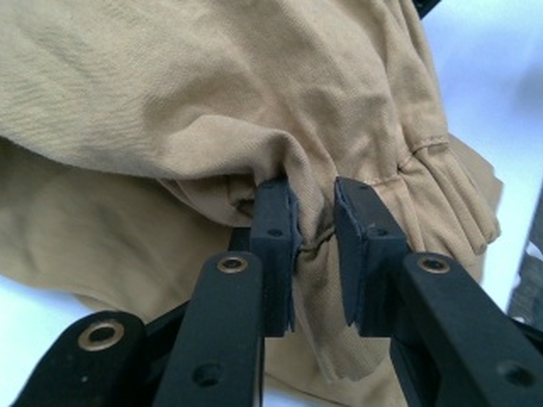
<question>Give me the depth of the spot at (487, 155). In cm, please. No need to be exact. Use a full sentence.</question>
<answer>From the viewpoint of this photo, the spot at (487, 155) is 20 cm away.</answer>
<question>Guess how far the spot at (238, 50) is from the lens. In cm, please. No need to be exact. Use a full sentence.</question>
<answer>From where the picture was taken, the spot at (238, 50) is about 10 cm away.</answer>
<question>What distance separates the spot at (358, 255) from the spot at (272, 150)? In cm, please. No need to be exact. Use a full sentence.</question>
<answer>The distance of the spot at (358, 255) from the spot at (272, 150) is about 3 cm.</answer>
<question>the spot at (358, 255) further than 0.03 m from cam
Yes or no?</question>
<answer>Yes</answer>
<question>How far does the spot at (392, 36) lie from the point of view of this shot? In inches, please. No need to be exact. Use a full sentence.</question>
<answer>In this image, the depth of the spot at (392, 36) is roughly 5 in.</answer>
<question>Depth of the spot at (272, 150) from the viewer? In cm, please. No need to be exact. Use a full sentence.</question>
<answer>The camera is separated from the spot at (272, 150) by 9 cm.</answer>
